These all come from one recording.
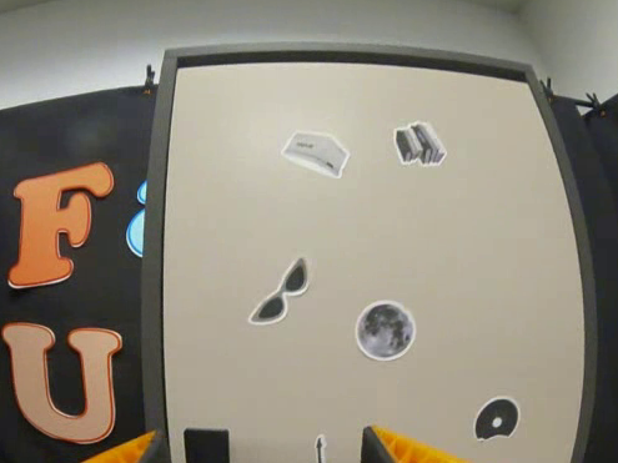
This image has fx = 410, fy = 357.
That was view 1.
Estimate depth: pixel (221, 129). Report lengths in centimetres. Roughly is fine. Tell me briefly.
34 centimeters from the camera.
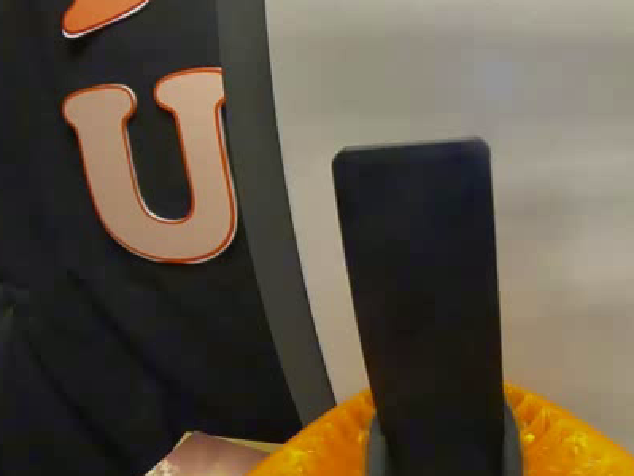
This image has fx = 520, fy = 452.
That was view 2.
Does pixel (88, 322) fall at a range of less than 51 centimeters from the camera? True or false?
False
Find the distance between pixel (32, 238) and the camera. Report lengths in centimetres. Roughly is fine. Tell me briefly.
101 centimeters.
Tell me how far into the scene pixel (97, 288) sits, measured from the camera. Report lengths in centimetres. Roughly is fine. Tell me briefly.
About 97 centimeters from the camera.
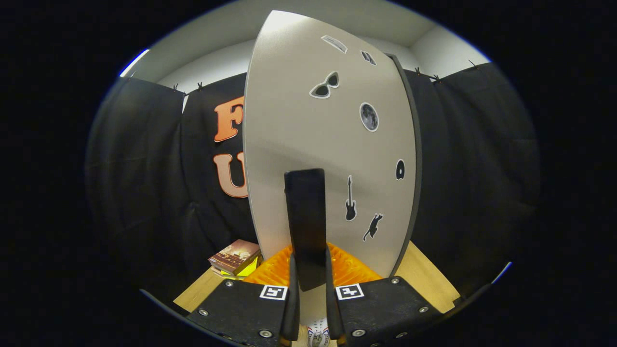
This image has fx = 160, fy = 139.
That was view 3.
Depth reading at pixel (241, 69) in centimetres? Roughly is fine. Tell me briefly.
98 centimeters or so.
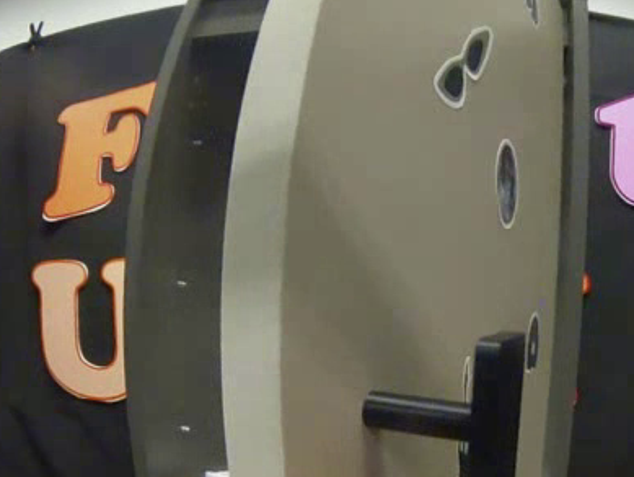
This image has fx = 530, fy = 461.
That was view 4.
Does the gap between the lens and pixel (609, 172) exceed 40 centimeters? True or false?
True
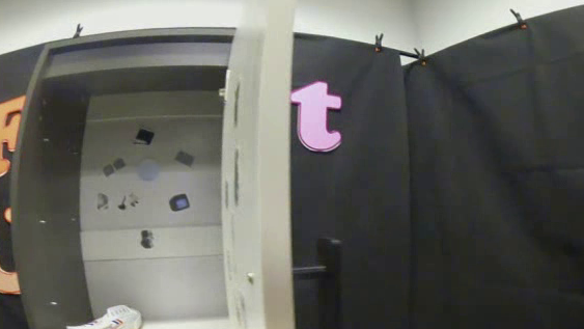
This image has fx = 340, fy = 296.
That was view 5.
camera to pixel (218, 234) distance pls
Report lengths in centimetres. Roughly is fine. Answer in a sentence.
The depth is 77 centimeters.
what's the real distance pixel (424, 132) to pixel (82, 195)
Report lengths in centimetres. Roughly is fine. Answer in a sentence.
My estimate is 114 centimeters.
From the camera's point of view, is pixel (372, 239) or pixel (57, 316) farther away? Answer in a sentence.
Pixel (372, 239) is farther.
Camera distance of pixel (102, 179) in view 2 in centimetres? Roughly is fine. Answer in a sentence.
Its depth is about 92 centimeters.
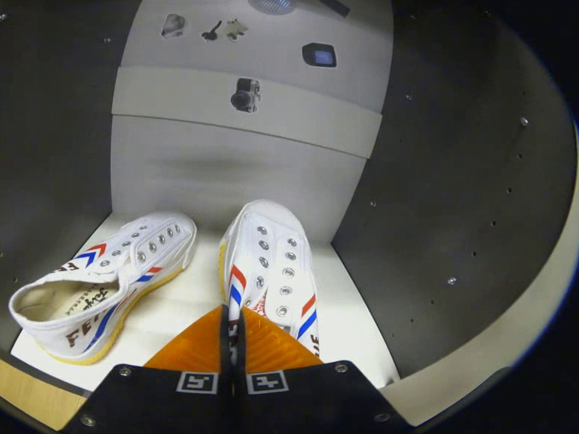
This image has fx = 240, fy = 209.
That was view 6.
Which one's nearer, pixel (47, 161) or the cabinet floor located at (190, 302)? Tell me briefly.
Pixel (47, 161).
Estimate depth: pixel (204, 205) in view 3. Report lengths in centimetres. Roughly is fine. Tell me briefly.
Close to 97 centimeters.
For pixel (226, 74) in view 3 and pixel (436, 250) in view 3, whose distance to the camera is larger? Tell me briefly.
Pixel (226, 74) in view 3, I'd say.
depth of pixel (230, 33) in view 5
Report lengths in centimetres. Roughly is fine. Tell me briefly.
About 54 centimeters from the camera.
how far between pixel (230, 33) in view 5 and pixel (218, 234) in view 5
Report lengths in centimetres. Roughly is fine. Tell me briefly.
Straight line: 50 centimeters.
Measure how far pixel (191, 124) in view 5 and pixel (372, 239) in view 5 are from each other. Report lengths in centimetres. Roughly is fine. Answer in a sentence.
It comes to 75 centimeters.
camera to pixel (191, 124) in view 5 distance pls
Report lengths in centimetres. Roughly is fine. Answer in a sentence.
The camera is 81 centimeters from pixel (191, 124) in view 5.
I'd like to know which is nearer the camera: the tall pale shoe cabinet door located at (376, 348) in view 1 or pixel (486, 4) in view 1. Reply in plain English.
Going with the tall pale shoe cabinet door located at (376, 348) in view 1.
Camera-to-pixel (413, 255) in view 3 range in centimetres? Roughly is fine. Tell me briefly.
About 56 centimeters.
